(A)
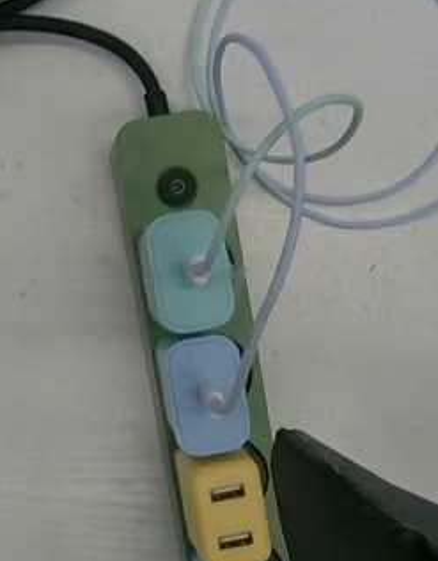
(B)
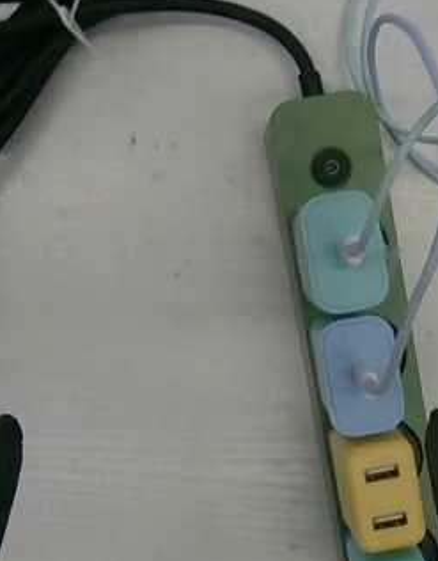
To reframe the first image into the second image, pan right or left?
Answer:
left
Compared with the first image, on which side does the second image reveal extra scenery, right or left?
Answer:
left
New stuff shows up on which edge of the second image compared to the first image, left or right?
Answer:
left
